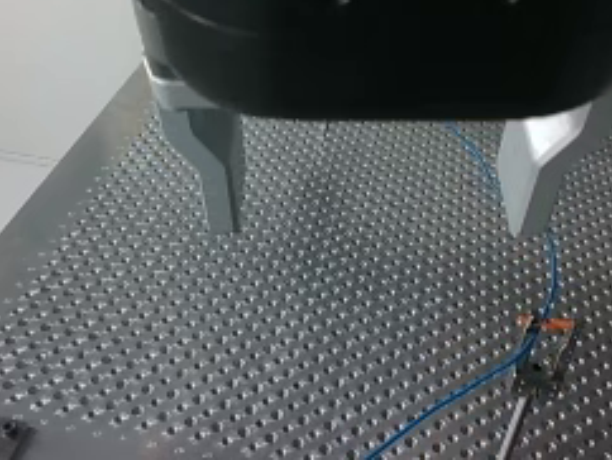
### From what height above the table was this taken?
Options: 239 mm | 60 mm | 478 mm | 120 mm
478 mm

